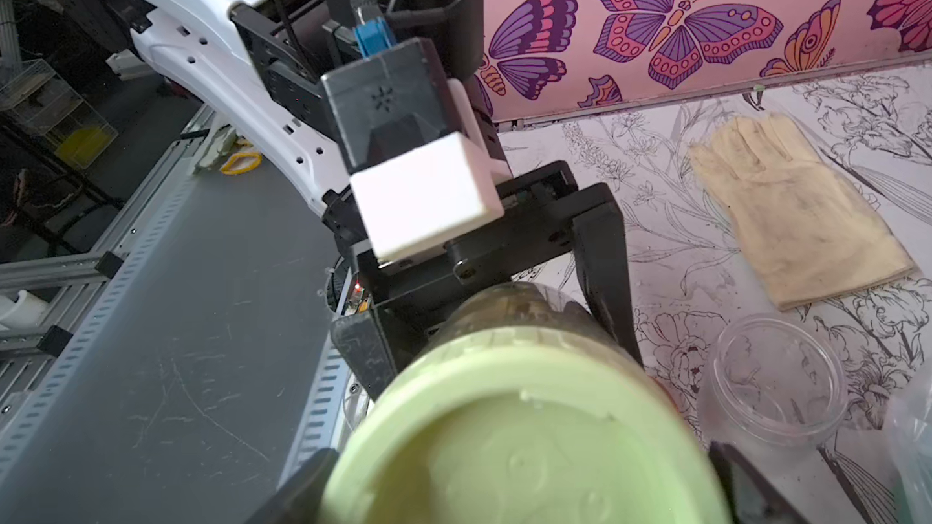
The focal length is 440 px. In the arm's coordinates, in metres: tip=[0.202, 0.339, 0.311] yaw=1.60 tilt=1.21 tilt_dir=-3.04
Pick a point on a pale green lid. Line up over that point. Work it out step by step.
Pale green lid: pixel (522, 493)
Spot straight below the gripper: (525, 475)
Error right in the picture ~ 0.003 m
Error up in the picture ~ -0.007 m
Picture right, in the arm's axes = (cos(yaw), sin(yaw)) = (cos(1.60), sin(1.60)) = (-0.029, 1.000)
Picture up, in the arm's axes = (-sin(yaw), cos(yaw)) = (-1.000, -0.029)
Move = error right * picture right + error up * picture up = 0.003 * (-0.029, 1.000) + (-0.007) * (-1.000, -0.029) = (0.007, 0.003) m
Target = tip + move = (0.202, 0.339) + (0.007, 0.003) = (0.209, 0.342) m
Distance to move = sqrt(0.007**2 + 0.003**2) = 0.008 m
Lined up to begin with (within 0.02 m)? 0.008 < 0.02, so yes
